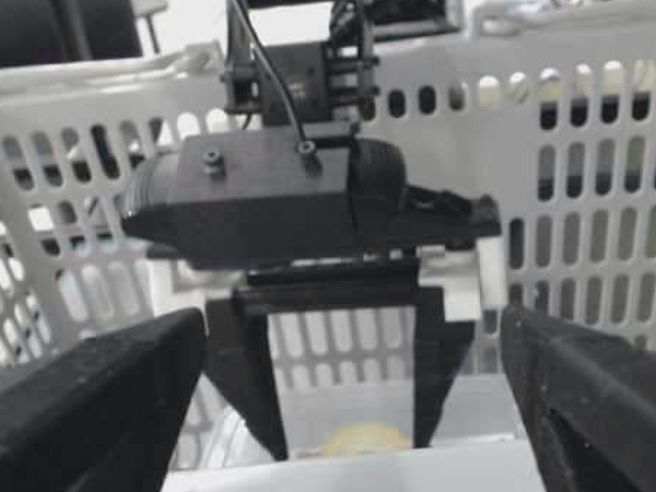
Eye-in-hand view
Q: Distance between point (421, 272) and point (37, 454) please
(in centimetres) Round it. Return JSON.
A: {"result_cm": 25}
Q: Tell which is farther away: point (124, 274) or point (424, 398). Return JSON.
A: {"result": "point (124, 274)"}
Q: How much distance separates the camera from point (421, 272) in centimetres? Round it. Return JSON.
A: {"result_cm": 34}
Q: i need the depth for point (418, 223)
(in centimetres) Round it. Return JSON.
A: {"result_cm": 32}
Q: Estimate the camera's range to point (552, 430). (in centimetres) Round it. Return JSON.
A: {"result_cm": 14}
